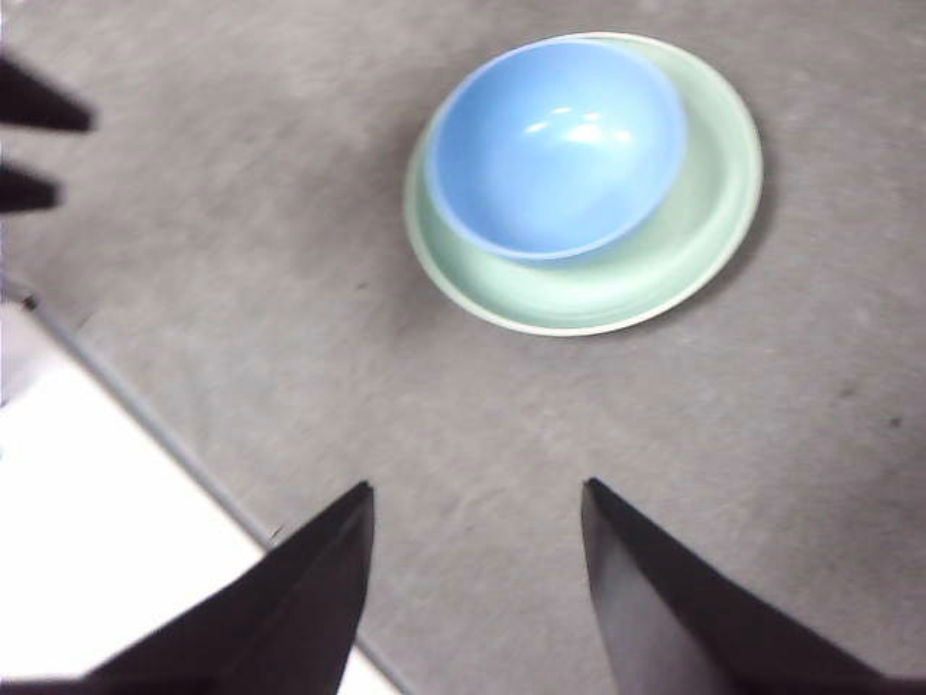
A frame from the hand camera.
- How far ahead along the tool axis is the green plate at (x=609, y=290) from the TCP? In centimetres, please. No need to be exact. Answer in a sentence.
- The approach-axis offset between the TCP and the green plate at (x=609, y=290) is 25 cm.
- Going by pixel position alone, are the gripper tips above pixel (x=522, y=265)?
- No.
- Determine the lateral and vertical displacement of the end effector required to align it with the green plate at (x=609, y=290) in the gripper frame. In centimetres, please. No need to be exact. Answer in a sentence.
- The alignment correction needed for the green plate at (x=609, y=290) in the gripper's frame is 8 cm to the right and 3 cm down.
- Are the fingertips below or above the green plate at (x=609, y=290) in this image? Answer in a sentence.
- The fingertips appear below the green plate at (x=609, y=290) in the image.
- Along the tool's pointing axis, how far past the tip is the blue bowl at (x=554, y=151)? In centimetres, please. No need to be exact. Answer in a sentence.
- In the pointing direction, the distance still to close between the jaws and the blue bowl at (x=554, y=151) is 32 cm.
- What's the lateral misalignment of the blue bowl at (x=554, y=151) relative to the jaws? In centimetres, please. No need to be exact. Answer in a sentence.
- The side-to-side move that centers the gripper on the blue bowl at (x=554, y=151) is 5 cm to the right.
